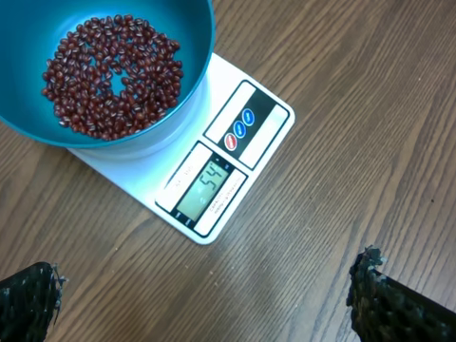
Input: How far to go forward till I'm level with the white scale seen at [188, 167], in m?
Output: About 0.173 m
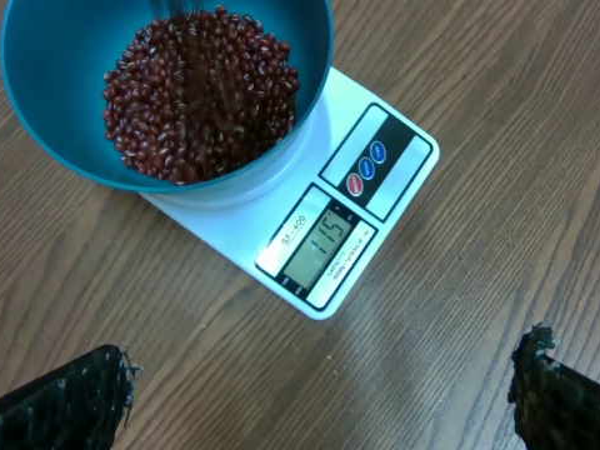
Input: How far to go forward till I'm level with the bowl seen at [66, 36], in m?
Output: About 0.185 m
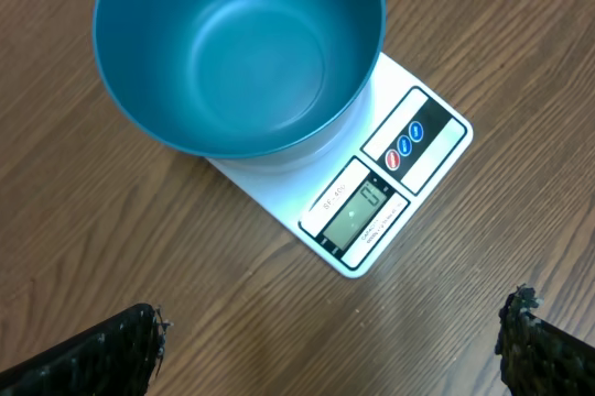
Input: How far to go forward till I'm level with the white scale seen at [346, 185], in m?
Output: About 0.173 m
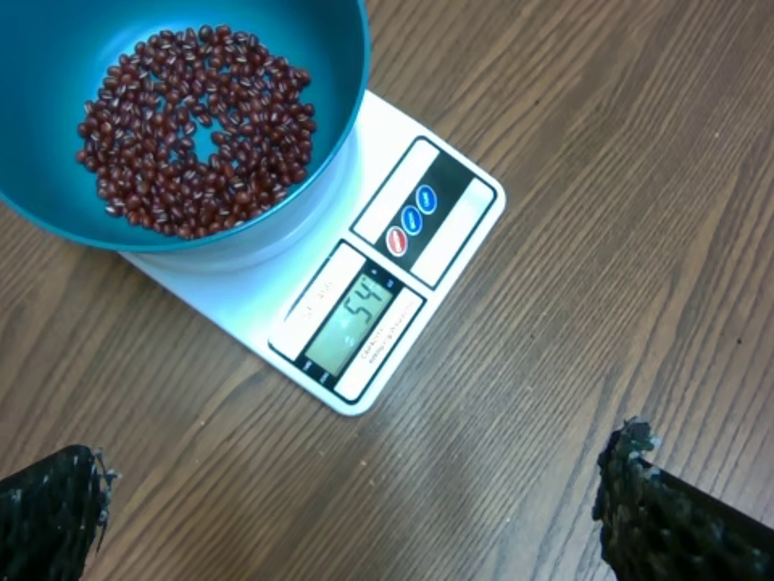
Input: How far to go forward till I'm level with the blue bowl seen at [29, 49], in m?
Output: About 0.189 m
